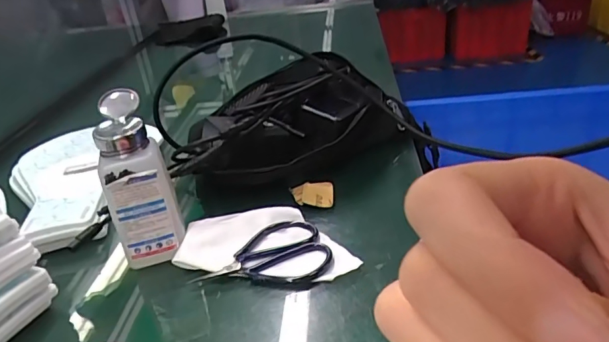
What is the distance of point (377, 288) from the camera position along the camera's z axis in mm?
373

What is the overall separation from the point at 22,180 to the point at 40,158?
0.034 meters

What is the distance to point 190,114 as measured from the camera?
1.493m

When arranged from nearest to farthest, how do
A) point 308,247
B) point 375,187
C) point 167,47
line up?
point 308,247 < point 375,187 < point 167,47

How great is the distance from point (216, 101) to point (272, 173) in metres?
1.108

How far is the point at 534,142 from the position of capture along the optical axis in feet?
2.674

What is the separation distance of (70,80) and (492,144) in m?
1.101

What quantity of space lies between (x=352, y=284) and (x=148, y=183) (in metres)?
0.184

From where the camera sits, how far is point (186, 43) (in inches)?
43.74

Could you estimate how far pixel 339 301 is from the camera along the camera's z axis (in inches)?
14.20

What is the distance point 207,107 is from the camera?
1.512 meters

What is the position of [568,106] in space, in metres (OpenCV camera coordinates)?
(0.449, -0.110, 0.790)

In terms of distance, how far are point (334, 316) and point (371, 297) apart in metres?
0.034

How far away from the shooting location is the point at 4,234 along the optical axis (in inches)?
13.35

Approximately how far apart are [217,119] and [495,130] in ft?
1.731

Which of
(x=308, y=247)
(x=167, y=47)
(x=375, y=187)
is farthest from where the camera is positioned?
(x=167, y=47)

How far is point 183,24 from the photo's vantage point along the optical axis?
3.761 ft

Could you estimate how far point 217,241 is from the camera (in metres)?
0.417

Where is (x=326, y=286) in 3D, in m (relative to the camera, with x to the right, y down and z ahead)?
(0.017, 0.093, 0.373)

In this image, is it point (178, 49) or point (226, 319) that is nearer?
point (226, 319)

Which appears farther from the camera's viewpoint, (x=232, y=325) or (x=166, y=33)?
(x=166, y=33)

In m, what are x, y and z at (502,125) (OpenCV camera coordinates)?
(0.345, -0.079, 0.810)

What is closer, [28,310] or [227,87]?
[28,310]
